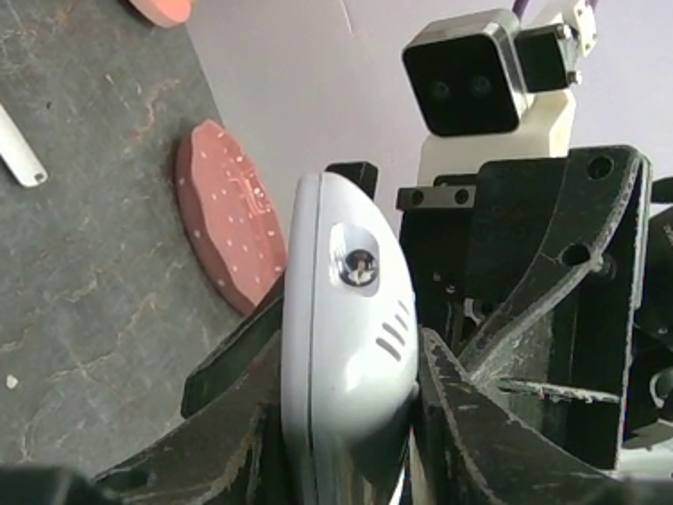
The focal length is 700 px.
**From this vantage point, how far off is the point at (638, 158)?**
21 centimetres

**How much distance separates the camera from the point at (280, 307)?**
23 centimetres

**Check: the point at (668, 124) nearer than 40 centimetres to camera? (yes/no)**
No

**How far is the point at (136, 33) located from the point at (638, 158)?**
53 centimetres

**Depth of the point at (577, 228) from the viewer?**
20 centimetres

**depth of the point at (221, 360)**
22 centimetres

